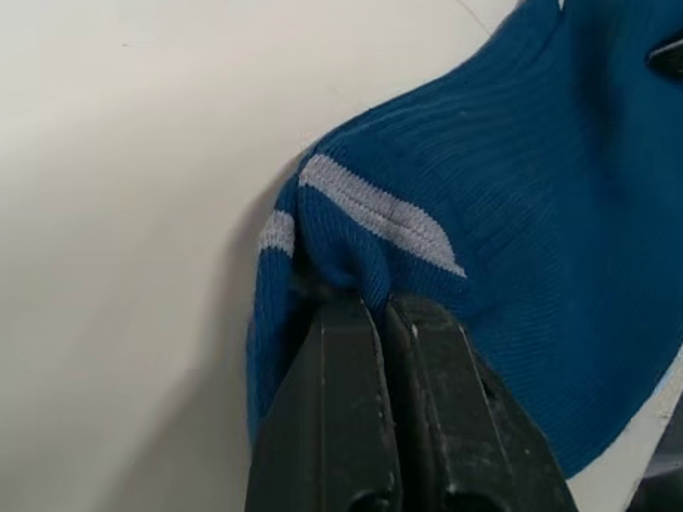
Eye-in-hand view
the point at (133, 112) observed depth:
10.4 centimetres
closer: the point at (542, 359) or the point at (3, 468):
The point at (3, 468)
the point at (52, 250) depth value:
8.9 centimetres
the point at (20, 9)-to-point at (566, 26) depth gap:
8.6 centimetres
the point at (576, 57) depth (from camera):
18.3 centimetres
